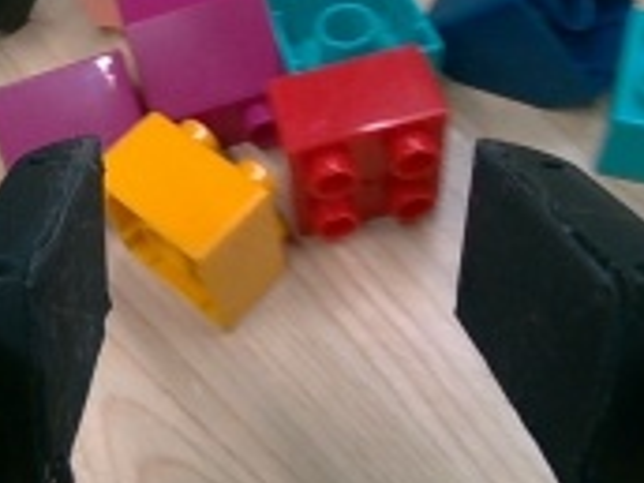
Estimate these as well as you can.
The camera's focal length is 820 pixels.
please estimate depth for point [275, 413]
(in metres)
0.159

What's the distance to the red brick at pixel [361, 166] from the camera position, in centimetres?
16.0

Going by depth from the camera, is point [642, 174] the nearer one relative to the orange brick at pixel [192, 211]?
Nope.

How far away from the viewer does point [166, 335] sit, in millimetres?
168

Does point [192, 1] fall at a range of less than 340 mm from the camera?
Yep.

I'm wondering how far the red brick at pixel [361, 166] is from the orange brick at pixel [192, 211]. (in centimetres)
3.5

